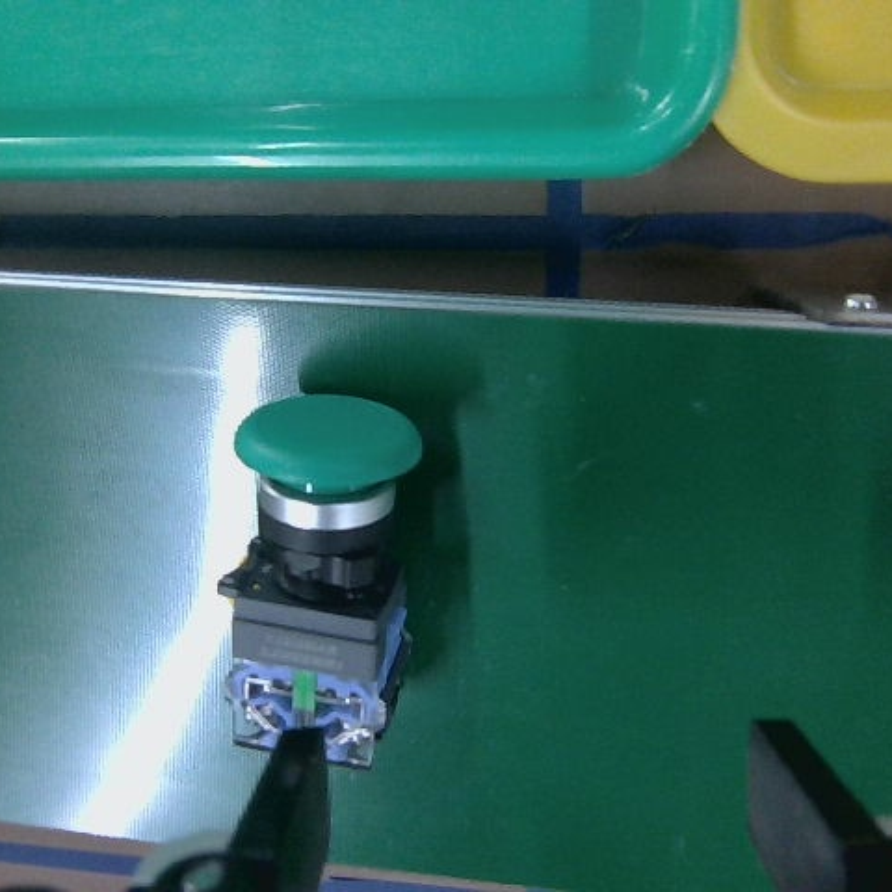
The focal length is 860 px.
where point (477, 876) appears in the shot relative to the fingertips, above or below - below
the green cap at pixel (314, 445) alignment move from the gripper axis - left by 4 centimetres, up by 6 centimetres
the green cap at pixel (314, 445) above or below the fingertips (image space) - above
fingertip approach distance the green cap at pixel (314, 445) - 2 centimetres
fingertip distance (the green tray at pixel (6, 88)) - 24 centimetres
